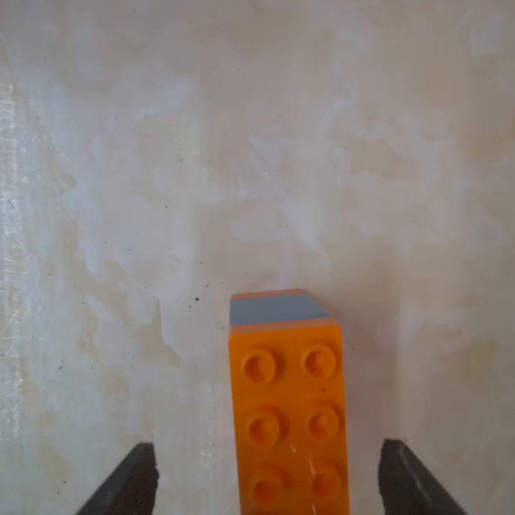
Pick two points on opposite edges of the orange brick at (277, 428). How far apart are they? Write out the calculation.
Physical size: about 3.0 cm
Edges: (235, 432), (344, 424)
Apparent size = sqrt((344 - 235)^2 + (432 - 424)^2) = 109 px
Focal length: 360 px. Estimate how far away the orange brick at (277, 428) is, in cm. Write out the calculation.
Depth = focal length * physical size / apparent size = 360 * 3.0 / 109 = 9.9 cm
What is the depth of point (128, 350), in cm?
15.2
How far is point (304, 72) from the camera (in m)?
0.151
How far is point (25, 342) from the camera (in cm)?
14.7
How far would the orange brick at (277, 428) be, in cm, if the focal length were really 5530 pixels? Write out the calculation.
Depth = focal length * physical size / apparent size = 5530 * 3.0 / 109 = 152.2 cm
